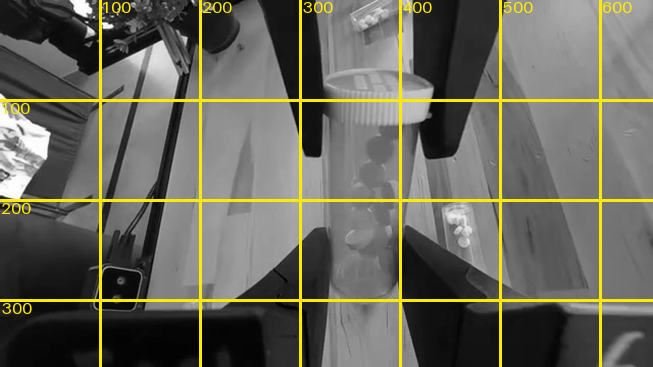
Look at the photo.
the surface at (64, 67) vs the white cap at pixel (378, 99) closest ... The white cap at pixel (378, 99)
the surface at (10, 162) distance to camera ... 65.7 inches
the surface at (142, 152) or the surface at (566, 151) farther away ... The surface at (142, 152)
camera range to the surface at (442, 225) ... 10.2 inches
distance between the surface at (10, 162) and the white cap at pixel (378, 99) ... 90.6 inches
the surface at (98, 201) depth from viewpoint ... 73.3 inches
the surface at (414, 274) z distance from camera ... 3.3 inches
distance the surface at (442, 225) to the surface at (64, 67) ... 118.7 inches
